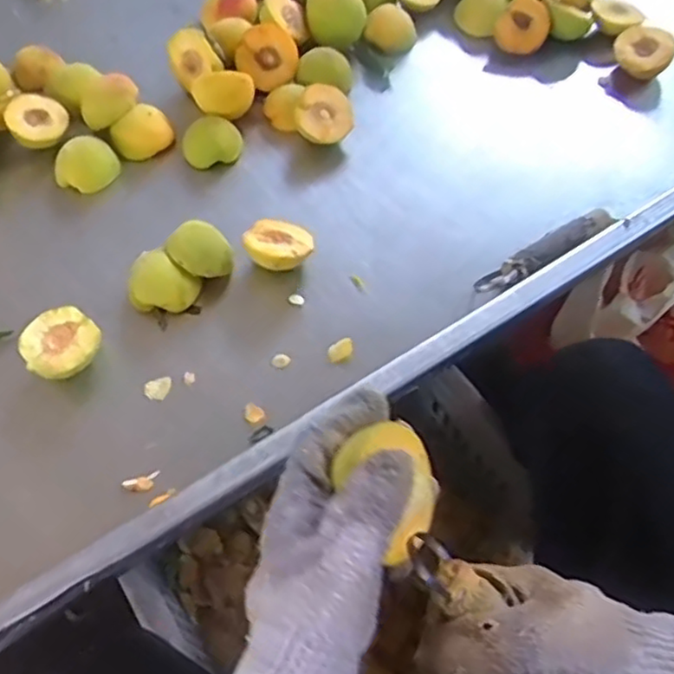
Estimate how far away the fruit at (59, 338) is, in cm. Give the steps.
Opposite edges: (17, 342), (101, 342)
Real span across the view: about 6.7 cm
Apparent span = 101 - 17 = 84 px
Focal length: about 690 px
Distance from the camera = focal length * real span / apparent span = 690 * 6.7 / 84 = 55.0 cm
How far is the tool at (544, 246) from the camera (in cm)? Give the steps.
Opposite edges: (477, 292), (607, 212)
Real span across the view: about 13.1 cm
Apparent span = sqrt((607 - 477)^2 + (292 - 212)^2) = 153 px
Distance from the camera = focal length * real span / apparent span = 690 * 13.1 / 153 = 59.1 cm
